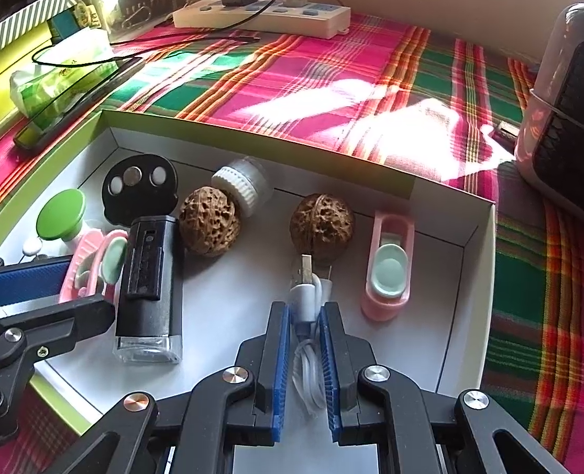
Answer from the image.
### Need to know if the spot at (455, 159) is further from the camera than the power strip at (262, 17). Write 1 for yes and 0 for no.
0

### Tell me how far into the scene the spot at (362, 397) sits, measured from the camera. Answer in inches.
The camera is 3.0 inches from the spot at (362, 397).

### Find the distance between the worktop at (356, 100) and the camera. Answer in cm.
Roughly 22.9 centimetres from the viewpoint.

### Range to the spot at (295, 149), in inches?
5.8 inches, roughly.

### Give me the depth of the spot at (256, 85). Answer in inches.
Depth: 9.7 inches.

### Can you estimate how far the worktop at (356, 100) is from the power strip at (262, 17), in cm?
Around 20.8 centimetres.

